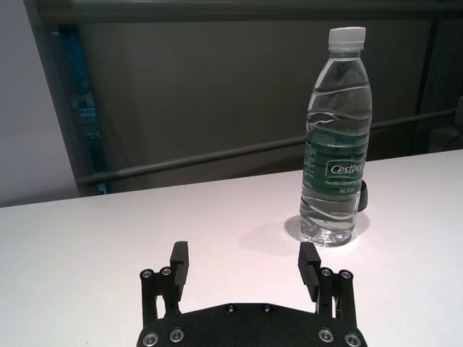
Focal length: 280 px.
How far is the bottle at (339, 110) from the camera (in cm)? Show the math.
Physical size: about 22.1 cm
Endpoints: (323, 245), (350, 28)
Size in pixels = sqrt((350 - 323)^2 + (245 - 28)^2) = 219 px
Distance = focal length * physical size / size in pixels = 280 * 22.1 / 219 = 28.3 cm
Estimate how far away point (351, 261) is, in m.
0.299
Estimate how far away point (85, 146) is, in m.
0.799
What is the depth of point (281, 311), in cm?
10.5
